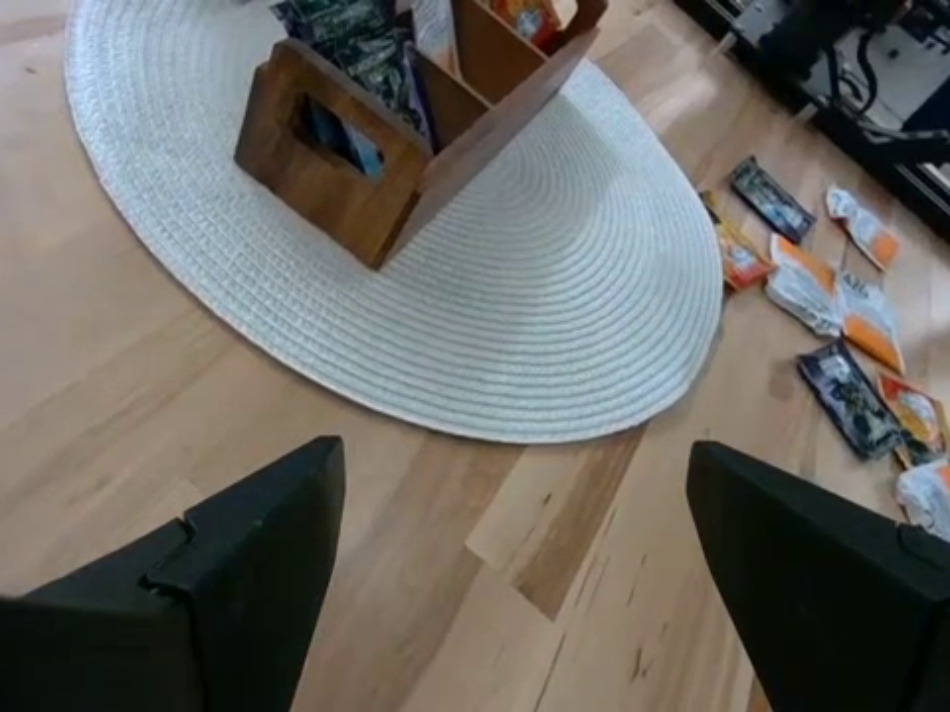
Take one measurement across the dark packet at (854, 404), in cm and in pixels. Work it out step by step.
True size ~ 7.4 cm
Edge pixels: (816, 351), (887, 451)
Size in the image = sqrt((887 - 816)**2 + (451 - 351)**2) = 123 px
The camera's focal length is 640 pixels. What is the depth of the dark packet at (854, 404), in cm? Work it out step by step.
Depth = focal length * true size / size in the image = 640 * 7.4 / 123 = 38.5 cm
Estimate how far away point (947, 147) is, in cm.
62.1
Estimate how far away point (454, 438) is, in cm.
25.9
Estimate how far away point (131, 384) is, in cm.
21.2
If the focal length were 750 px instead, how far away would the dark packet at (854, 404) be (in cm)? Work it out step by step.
Depth = focal length * true size / size in the image = 750 * 7.4 / 123 = 45.1 cm
